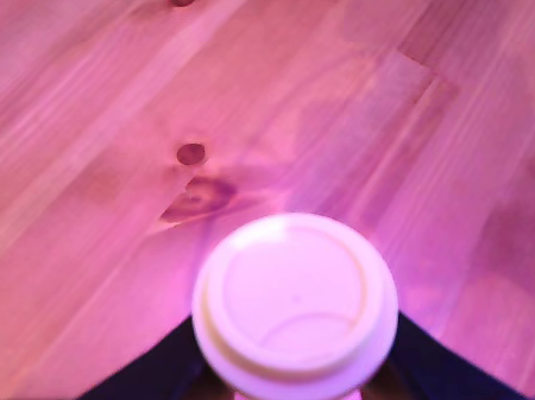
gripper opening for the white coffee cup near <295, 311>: 3.2 centimetres
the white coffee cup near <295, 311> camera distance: 8.5 centimetres
